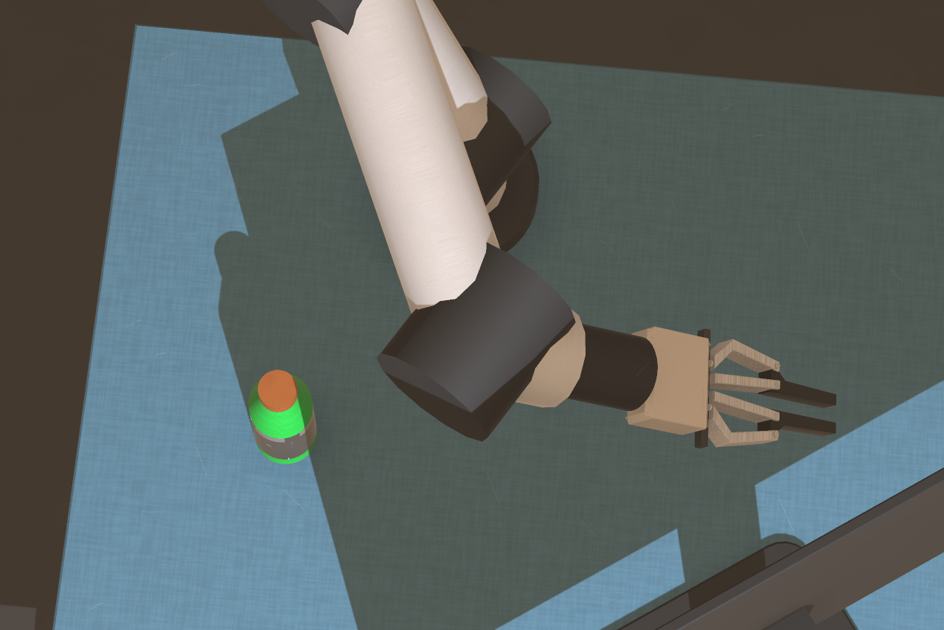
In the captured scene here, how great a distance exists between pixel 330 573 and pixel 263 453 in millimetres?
112

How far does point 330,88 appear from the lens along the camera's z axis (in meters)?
2.504

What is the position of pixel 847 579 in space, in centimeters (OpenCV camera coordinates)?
(26.2, 18.5, 208.8)

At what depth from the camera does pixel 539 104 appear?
2332 mm

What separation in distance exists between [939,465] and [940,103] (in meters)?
0.313

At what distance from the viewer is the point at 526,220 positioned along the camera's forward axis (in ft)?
7.997

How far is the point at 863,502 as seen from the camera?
2.402 m

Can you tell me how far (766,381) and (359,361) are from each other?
34.9cm

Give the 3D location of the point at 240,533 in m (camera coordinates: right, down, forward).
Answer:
(-0.185, 0.175, 2.390)

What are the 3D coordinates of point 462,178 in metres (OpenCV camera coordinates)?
(-0.007, -0.097, 2.137)

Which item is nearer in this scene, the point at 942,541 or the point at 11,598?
the point at 942,541

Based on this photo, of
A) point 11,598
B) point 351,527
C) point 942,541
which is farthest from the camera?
point 11,598

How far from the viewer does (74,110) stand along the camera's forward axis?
3.270 m

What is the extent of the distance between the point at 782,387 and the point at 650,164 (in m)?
0.275

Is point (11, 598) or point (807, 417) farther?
point (11, 598)

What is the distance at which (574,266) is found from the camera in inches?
96.81

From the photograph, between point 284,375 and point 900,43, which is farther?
point 900,43

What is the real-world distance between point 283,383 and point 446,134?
267 mm

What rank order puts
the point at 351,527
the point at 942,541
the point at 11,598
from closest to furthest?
the point at 942,541 < the point at 351,527 < the point at 11,598

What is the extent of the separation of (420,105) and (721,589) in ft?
1.626

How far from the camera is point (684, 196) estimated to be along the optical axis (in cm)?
247.8

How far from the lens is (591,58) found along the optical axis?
129.65 inches

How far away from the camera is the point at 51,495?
314.0cm
